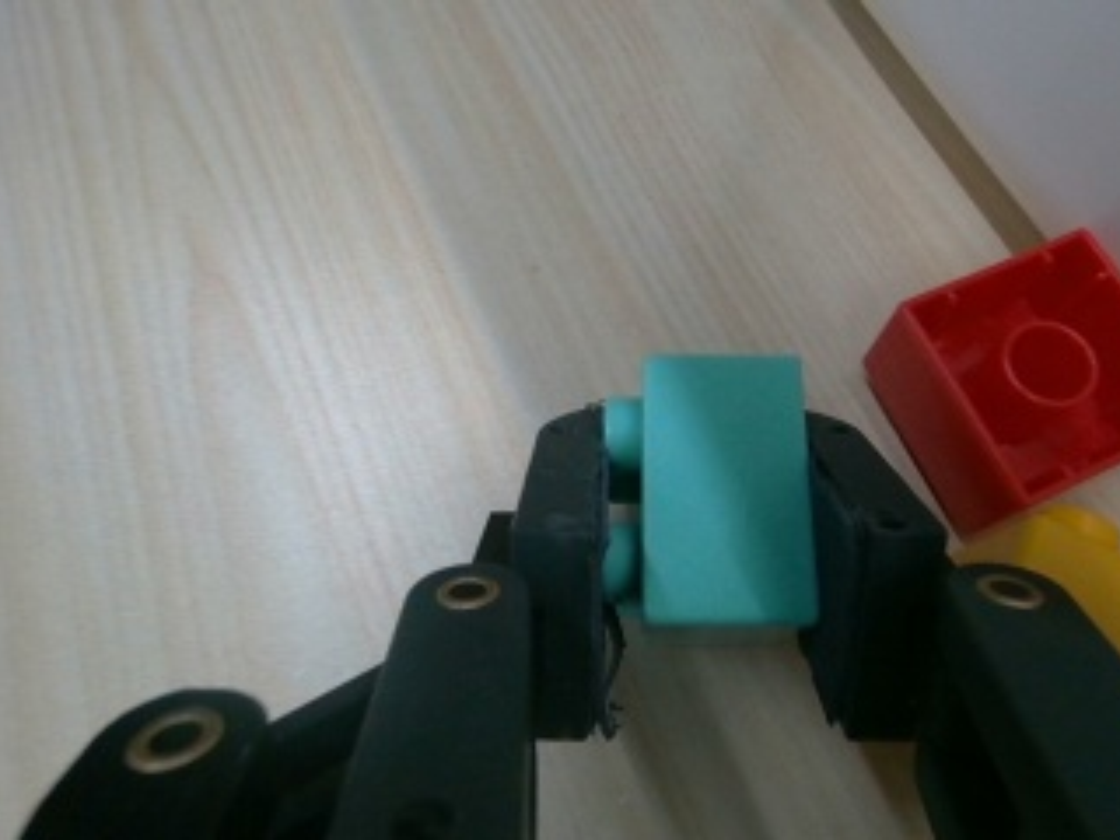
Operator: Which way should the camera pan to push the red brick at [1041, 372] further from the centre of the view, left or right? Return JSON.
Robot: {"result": "left"}
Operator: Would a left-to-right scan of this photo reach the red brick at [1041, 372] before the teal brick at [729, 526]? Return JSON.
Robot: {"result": "no"}
